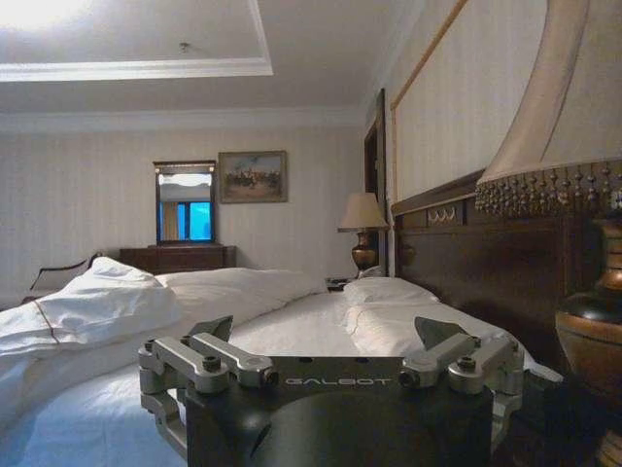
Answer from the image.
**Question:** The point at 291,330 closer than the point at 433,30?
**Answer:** yes

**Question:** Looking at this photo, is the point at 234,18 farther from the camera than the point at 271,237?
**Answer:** no

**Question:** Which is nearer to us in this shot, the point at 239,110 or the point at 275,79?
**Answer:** the point at 275,79

